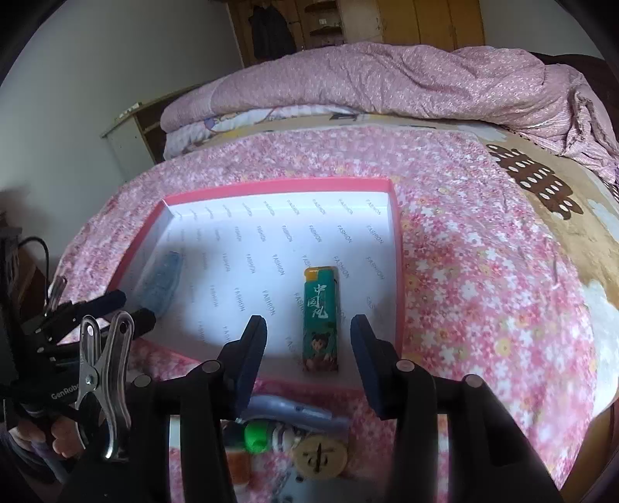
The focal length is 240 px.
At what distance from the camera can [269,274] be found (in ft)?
0.659

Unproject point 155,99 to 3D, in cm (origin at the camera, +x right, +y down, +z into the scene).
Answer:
(-97.6, -101.5, 100.6)

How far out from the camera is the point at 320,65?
0.533 m

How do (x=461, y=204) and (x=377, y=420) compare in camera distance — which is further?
(x=461, y=204)

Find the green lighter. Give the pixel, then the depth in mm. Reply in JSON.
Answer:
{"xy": [320, 317], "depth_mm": 159}

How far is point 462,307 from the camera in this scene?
0.145 meters

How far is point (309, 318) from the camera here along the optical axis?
0.528 feet

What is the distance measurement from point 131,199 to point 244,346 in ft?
1.654

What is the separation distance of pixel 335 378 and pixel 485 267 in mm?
139

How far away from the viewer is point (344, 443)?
114mm

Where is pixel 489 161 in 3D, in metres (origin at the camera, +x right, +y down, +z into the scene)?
(0.287, -0.157, 0.276)

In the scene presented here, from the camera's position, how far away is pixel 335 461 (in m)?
0.102

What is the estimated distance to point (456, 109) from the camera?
400 mm

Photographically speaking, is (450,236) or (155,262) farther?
(155,262)

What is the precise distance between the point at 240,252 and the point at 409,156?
28.7 centimetres

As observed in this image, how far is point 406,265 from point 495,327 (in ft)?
0.290

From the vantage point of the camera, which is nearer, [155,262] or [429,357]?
[429,357]

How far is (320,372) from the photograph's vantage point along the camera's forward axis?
14.6 cm
